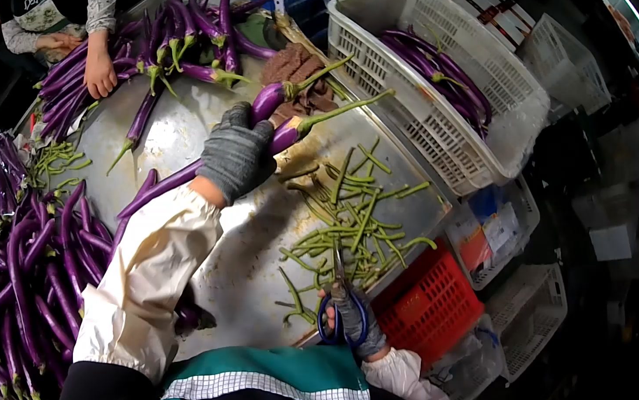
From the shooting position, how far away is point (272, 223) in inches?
19.12

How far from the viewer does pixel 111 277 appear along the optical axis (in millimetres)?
240

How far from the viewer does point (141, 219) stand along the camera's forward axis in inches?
10.55

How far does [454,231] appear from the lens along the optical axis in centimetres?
105.2

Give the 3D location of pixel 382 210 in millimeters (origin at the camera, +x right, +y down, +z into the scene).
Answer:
(119, 19, 499)

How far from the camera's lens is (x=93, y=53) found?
16.00 inches

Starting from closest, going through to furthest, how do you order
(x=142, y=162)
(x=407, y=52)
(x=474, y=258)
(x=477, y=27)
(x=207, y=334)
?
(x=207, y=334) < (x=142, y=162) < (x=477, y=27) < (x=407, y=52) < (x=474, y=258)

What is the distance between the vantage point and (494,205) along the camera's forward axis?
3.425 feet

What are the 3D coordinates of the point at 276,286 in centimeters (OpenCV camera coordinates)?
(-7.4, 15.5, 46.1)

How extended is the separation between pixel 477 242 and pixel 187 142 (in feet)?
3.820

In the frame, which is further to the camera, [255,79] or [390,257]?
[255,79]

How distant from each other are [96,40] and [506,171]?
1002mm

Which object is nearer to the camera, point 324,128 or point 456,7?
point 324,128

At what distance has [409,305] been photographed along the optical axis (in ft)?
2.281

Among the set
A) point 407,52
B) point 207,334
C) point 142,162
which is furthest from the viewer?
point 407,52

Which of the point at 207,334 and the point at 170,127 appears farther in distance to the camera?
the point at 170,127

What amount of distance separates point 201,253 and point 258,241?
0.539 feet

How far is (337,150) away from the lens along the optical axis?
0.511 m

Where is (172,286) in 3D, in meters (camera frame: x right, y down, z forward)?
(-0.173, 0.105, 0.274)

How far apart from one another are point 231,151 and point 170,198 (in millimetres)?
96

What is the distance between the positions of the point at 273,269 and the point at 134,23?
2.566 ft

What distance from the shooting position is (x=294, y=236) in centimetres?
47.9

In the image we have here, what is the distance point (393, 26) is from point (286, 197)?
0.808 metres
